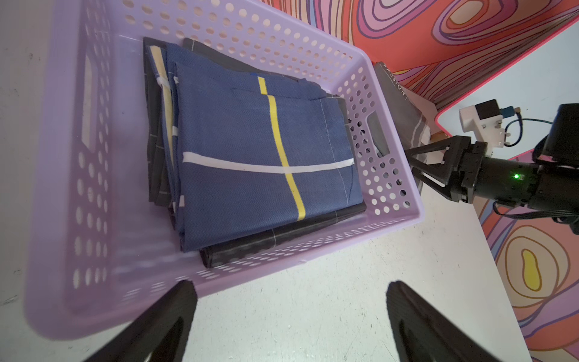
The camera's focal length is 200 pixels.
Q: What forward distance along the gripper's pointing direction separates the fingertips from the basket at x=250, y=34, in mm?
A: ~231 mm.
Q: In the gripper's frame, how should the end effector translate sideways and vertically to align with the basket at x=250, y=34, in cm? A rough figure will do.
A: 5 cm to the left; 12 cm up.
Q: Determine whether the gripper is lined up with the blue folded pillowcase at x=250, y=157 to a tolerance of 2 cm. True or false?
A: False.
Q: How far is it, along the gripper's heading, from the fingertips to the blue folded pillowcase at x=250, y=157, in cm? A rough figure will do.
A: ~13 cm.
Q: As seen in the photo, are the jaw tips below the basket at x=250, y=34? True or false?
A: True.
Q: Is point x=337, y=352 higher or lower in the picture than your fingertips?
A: Lower.
